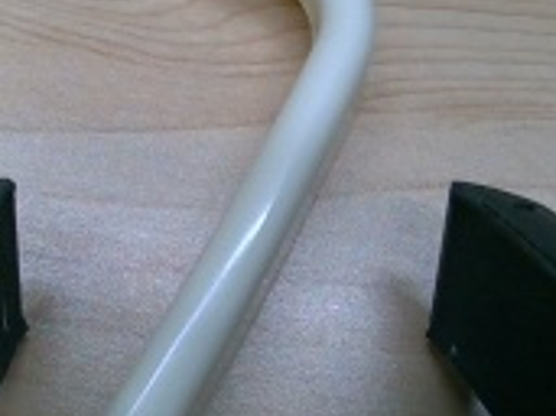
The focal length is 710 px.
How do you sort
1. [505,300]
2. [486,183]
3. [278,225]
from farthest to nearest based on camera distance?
1. [486,183]
2. [278,225]
3. [505,300]

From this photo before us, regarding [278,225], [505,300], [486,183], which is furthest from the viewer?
[486,183]

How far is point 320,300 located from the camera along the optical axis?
4.39 inches

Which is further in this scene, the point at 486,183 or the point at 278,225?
the point at 486,183

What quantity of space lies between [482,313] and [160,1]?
0.284 ft

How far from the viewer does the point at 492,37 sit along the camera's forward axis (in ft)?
0.468

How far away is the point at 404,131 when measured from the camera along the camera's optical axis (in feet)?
0.424

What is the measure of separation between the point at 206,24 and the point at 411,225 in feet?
0.178

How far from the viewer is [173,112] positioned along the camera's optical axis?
12.4cm

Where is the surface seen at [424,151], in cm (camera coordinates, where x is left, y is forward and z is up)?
(-2.5, 12.8, 1.0)

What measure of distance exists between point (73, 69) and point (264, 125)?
3.7 cm

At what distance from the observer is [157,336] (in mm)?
94

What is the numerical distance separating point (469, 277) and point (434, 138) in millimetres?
47

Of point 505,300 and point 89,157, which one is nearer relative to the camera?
point 505,300

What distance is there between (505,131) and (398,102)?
19mm

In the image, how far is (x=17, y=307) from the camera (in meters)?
0.094

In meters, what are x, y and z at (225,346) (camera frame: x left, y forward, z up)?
(0.007, 0.097, -0.019)

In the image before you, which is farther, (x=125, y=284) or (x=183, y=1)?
(x=183, y=1)

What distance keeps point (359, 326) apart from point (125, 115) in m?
0.053

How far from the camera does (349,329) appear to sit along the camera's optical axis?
0.110m

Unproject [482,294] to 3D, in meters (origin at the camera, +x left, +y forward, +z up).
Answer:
(-0.023, 0.085, -0.010)

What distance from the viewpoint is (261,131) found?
0.410 ft

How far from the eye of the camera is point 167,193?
0.383ft
